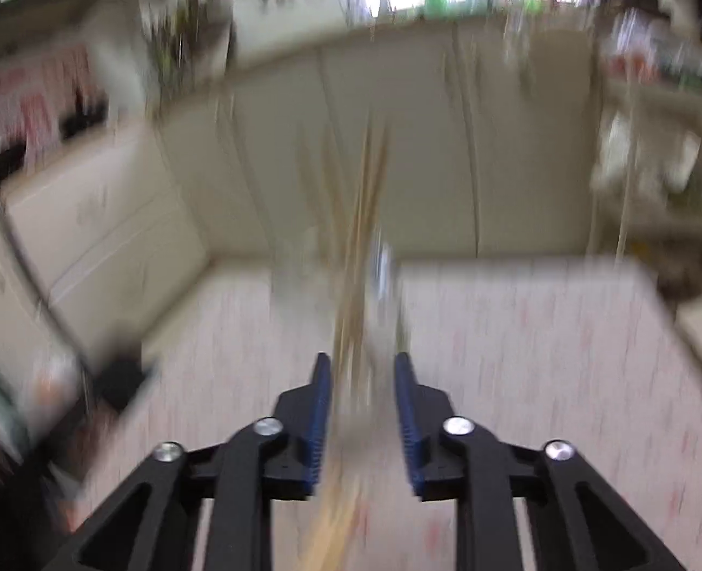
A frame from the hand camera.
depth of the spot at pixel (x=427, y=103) 76.4 cm
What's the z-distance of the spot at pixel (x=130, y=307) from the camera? 104.1 cm
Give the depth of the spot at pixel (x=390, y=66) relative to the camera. 73.0 cm
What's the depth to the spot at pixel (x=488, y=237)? 94.9 cm
